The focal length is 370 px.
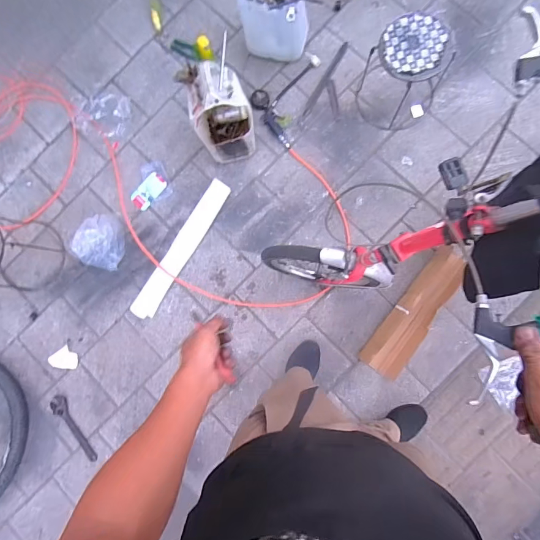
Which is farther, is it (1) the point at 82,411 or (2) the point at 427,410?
(1) the point at 82,411

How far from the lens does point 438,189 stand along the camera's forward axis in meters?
1.345

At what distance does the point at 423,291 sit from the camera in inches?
48.75

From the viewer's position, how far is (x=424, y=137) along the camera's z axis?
137.3cm

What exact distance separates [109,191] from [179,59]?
1.998 ft

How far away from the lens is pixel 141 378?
4.668ft

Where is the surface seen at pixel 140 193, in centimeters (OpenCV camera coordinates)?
(-51.4, -30.3, 146.6)

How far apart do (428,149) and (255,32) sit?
2.485 feet

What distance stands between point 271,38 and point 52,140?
3.224 feet

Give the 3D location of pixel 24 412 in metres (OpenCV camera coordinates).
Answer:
(-0.937, 0.546, 1.411)

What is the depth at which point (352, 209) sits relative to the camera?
1.372m

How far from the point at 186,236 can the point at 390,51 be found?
923 mm

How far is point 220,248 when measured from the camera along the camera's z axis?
1426mm

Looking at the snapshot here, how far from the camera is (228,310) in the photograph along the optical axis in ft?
4.565

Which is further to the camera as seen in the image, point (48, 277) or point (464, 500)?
point (48, 277)

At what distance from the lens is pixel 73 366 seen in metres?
1.440

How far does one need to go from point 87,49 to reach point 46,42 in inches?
7.15

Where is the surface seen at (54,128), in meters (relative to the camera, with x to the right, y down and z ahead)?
(-0.907, -0.596, 1.552)

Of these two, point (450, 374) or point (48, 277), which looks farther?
point (48, 277)

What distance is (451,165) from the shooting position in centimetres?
117.7

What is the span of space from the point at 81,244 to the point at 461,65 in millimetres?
1558
